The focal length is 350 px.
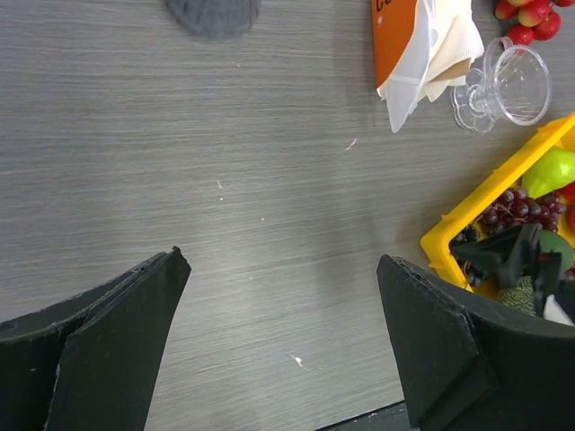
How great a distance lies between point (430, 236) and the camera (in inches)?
19.04

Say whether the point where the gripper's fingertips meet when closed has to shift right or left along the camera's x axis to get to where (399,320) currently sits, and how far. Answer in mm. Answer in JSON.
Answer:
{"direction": "right", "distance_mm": 42}

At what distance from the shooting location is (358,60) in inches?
18.71

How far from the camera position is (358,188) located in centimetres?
47.9

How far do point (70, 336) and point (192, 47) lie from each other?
402 millimetres

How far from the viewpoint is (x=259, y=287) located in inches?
17.10

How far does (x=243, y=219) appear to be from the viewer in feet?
1.399

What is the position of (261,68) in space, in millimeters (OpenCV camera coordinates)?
(-32, -182, 430)

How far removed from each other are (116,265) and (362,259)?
0.305 m

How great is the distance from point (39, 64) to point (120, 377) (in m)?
0.385

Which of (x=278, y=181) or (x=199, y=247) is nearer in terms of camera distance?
(x=199, y=247)

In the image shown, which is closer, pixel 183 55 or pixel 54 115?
pixel 54 115

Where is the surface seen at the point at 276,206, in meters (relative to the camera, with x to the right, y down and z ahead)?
(-0.015, -0.013, 0.440)

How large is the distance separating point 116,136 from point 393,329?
35.8 cm

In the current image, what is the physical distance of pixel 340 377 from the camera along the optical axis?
474mm

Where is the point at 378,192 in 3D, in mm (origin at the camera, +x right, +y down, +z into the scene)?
(125, -34, 489)

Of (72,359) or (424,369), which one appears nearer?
(72,359)

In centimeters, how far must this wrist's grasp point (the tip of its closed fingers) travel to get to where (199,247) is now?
27.9

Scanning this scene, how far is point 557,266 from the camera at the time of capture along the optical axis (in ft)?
1.028

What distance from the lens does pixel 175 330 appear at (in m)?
0.402

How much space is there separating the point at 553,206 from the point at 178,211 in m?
0.567

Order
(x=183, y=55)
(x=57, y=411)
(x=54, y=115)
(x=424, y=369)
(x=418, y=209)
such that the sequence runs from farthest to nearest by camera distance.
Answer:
(x=418, y=209)
(x=183, y=55)
(x=54, y=115)
(x=424, y=369)
(x=57, y=411)

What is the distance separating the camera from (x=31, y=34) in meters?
0.350

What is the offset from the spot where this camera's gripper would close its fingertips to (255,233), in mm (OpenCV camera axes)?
(-37, 2, 282)

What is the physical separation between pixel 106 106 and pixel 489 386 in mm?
413

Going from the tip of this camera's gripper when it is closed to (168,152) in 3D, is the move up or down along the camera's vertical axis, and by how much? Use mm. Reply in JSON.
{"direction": "up", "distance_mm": 92}

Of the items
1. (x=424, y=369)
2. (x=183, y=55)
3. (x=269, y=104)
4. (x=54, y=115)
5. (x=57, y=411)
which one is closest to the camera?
(x=57, y=411)
